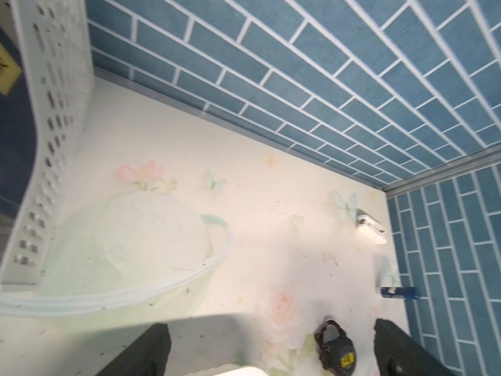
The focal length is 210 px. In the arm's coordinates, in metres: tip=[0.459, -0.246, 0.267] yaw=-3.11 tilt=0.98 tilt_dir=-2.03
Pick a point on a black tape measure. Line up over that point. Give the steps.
Black tape measure: at (336, 354)
Going straight down, the gripper lands at: (162, 300)
Error right in the image: about 0.298 m
Error up in the image: about -0.091 m
Image right, in the arm's axes = (cos(yaw), sin(yaw)) = (cos(-3.11), sin(-3.11)) = (-1.000, -0.032)
Image up, in the arm's axes = (-sin(yaw), cos(yaw)) = (0.032, -1.000)
Move = error right * image right + error up * image up = 0.298 * (-1.000, -0.032) + (-0.091) * (0.032, -1.000) = (-0.301, 0.081) m
New position = tip + move = (0.459, -0.246) + (-0.301, 0.081) = (0.158, -0.165) m
Length of the move = sqrt((-0.301)^2 + 0.081^2) = 0.312 m
Lined up already (within 0.02 m)? 0.312 >= 0.02, so no
